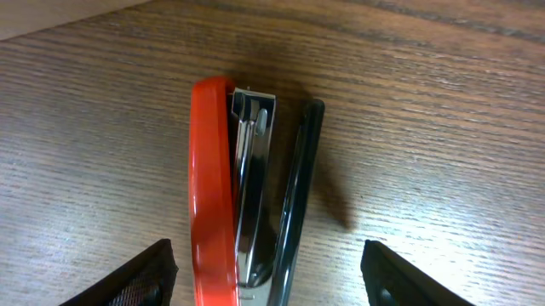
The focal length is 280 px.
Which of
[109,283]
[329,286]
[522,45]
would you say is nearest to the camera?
[109,283]

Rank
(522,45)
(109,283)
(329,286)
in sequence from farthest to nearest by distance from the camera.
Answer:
(329,286) → (522,45) → (109,283)

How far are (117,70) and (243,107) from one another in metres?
0.05

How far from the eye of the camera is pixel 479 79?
92 mm

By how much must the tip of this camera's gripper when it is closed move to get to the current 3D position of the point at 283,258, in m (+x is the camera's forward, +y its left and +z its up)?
(0.001, -0.005, -0.002)

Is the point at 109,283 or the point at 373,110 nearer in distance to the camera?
the point at 109,283

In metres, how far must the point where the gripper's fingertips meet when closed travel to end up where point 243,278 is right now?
0.01

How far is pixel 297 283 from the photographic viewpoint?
0.11 m

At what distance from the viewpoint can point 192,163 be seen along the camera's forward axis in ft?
0.28

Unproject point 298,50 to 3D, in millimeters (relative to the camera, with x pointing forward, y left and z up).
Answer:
(94, -10, 35)

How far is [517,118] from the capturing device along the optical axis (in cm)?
9.5

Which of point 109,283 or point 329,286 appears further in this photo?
point 329,286

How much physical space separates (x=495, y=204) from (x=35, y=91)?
17.7cm

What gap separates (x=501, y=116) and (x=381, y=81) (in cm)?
4.3

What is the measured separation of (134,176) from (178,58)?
0.05 metres

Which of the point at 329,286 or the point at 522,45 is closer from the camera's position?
the point at 522,45

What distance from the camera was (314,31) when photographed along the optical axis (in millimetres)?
92

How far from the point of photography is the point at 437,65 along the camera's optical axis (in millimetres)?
92

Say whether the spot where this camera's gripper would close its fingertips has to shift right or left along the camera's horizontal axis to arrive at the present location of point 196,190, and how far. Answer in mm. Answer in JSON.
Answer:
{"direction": "left", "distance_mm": 23}

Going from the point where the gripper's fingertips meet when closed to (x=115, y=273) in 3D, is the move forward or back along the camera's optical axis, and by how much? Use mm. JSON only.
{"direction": "back", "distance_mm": 28}

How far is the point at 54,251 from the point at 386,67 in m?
0.15

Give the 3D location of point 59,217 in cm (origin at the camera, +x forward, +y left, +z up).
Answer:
(11.4, 8.8, -2.7)

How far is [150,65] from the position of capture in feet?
0.32

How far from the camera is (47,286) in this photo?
0.402ft

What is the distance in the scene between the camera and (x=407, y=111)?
96mm

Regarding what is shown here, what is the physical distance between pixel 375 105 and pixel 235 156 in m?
0.05

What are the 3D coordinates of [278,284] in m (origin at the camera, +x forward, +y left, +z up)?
(0.097, -0.003, -0.047)
